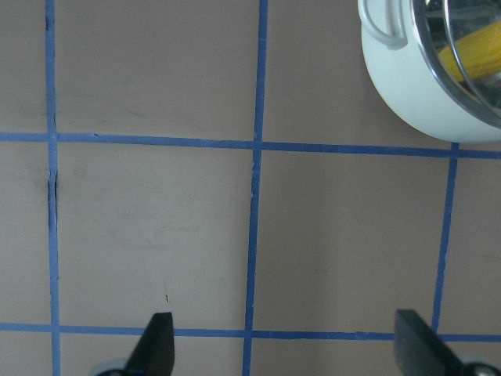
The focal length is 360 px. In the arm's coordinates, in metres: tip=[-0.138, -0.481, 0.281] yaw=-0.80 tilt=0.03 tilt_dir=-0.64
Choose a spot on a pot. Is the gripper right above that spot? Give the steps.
Pot: pixel (415, 87)
Where the gripper would land: (256, 213)
Error right in the image ≈ 0.142 m
Error up in the image ≈ 0.132 m
Image right, in the arm's axes = (cos(yaw), sin(yaw)) = (cos(-0.80), sin(-0.80)) = (0.697, -0.717)
Image up, in the arm's axes = (-sin(yaw), cos(yaw)) = (0.717, 0.697)
Move = error right · image right + error up · image up = 0.142 · (0.697, -0.717) + 0.132 · (0.717, 0.697) = (0.194, -0.010) m
Target = tip + move = (-0.138, -0.481) + (0.194, -0.010) = (0.056, -0.491) m
Length of the move = √(0.194² + (-0.010)²) = 0.194 m
Lined up (within 0.02 m)? 0.194 ≥ 0.02, so no
